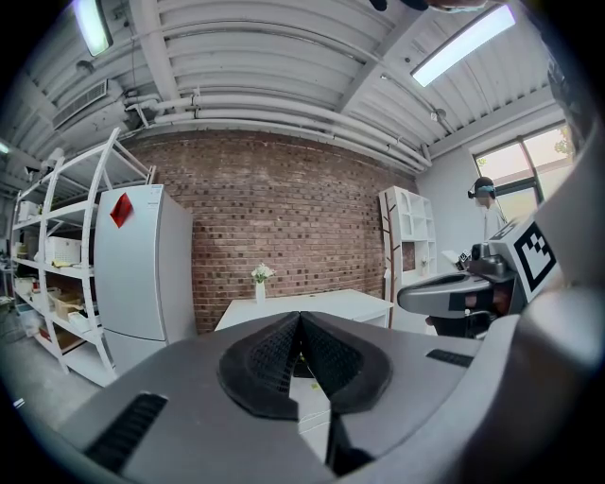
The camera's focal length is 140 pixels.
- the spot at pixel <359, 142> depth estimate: 1.62 m
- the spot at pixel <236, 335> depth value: 0.07 m
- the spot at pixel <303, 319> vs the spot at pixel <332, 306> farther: the spot at pixel <332, 306>
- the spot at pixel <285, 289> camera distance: 1.33 m
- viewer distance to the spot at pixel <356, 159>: 1.79 m
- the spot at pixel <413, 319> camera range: 1.27 m
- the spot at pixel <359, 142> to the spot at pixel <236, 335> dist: 2.26 m
